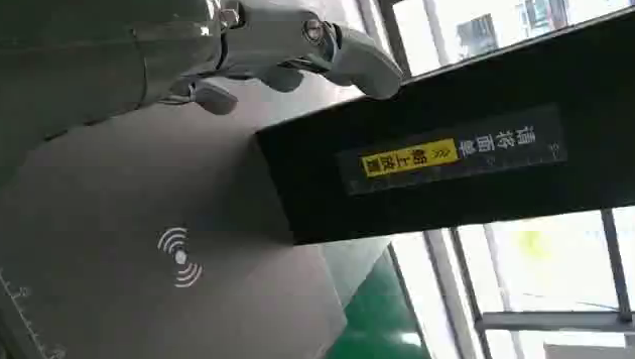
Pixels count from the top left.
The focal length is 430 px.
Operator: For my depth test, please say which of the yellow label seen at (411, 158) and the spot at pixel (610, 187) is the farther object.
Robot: The yellow label seen at (411, 158)
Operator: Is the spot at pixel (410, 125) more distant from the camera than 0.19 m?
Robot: Yes
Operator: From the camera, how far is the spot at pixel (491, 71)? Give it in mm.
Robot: Approx. 361 mm
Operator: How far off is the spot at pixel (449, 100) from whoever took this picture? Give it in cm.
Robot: Approx. 38.4 cm
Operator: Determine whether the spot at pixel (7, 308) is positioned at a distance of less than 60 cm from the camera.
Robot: Yes
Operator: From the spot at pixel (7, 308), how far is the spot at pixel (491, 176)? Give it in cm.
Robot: Approx. 37.5 cm
